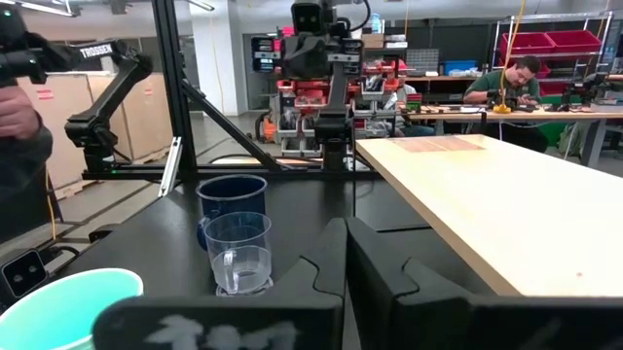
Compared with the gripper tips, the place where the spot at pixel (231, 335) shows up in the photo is lower.
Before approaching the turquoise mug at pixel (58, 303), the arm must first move 0.206 m to the left and 0.120 m down.
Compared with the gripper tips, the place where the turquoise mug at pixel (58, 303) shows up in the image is lower.
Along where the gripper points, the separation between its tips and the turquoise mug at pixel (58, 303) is 0.092 m.
